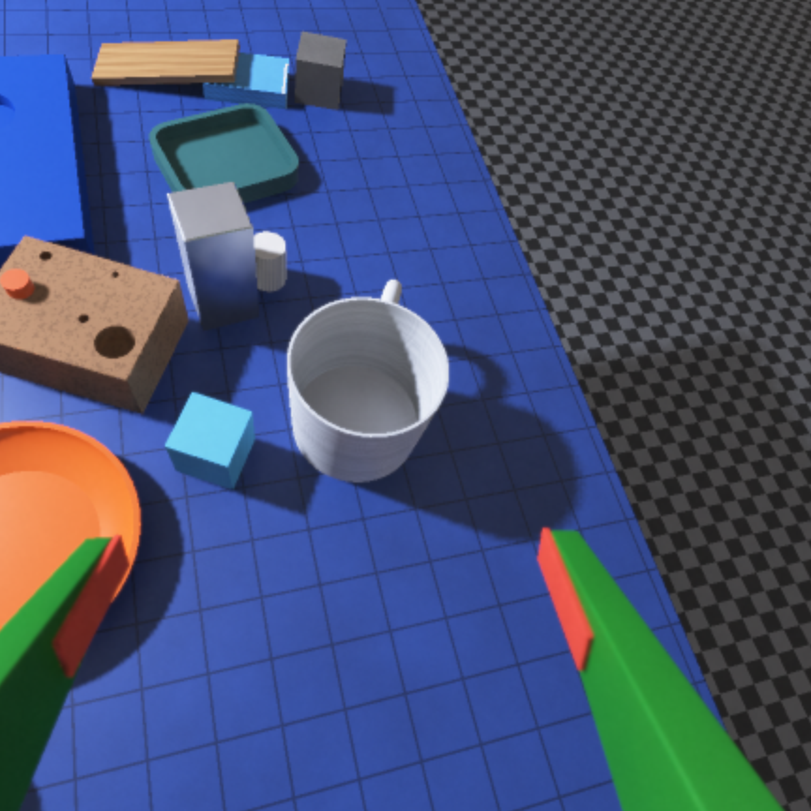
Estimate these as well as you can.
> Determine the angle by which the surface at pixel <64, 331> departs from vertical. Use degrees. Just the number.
90
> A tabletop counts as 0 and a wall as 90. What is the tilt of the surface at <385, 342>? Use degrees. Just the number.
87
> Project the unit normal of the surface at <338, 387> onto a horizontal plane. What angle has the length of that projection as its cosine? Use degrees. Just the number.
90
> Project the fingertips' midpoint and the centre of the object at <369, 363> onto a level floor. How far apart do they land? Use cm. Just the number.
13.0
